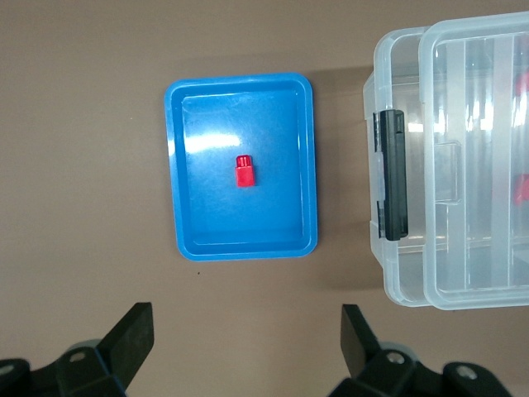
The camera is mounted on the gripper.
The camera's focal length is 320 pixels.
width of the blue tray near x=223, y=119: 0.26 meters
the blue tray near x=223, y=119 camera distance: 0.60 meters
